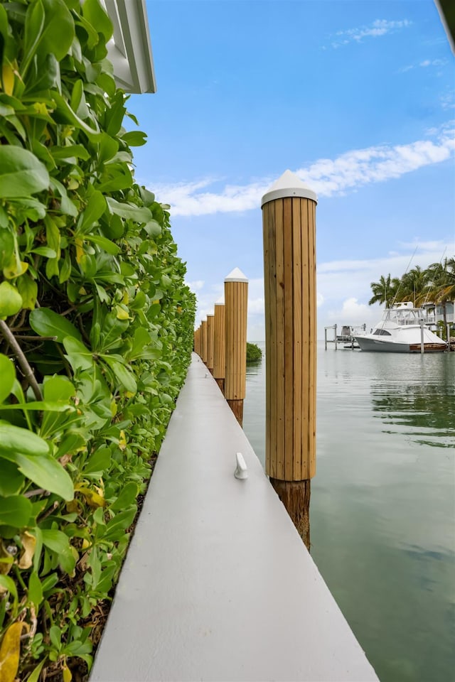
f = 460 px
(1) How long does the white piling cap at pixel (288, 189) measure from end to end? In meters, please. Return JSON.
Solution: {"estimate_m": 0.38}
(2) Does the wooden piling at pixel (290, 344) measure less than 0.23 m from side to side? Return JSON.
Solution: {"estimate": false}
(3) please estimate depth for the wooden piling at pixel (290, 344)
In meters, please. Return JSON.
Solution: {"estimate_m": 3.47}
